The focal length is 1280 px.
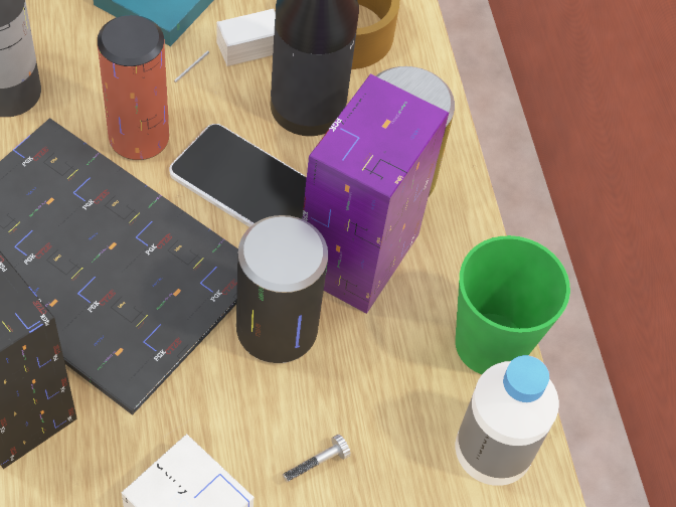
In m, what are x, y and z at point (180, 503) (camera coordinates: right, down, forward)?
(-0.113, 0.180, 0.921)

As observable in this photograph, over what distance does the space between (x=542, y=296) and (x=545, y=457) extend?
4.93 inches

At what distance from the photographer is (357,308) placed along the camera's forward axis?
105.1 centimetres

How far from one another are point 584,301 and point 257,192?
892 millimetres

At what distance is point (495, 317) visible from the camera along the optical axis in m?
1.05

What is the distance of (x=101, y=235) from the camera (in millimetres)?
1059

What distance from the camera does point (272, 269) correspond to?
92.4 cm

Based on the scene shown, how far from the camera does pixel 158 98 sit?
1052 millimetres

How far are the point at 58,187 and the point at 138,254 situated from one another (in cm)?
9.5

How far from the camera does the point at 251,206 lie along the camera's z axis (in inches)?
42.81

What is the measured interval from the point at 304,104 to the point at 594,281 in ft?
2.74

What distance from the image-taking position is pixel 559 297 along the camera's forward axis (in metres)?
0.97

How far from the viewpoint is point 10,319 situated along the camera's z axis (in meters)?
0.84

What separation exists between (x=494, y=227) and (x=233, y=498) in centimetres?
34.1

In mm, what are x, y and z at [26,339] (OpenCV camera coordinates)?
(-205, 57, 839)

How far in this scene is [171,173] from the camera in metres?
1.10

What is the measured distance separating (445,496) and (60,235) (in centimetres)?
37.8

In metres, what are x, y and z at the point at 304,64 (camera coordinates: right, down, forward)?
(-0.028, -0.156, 1.060)
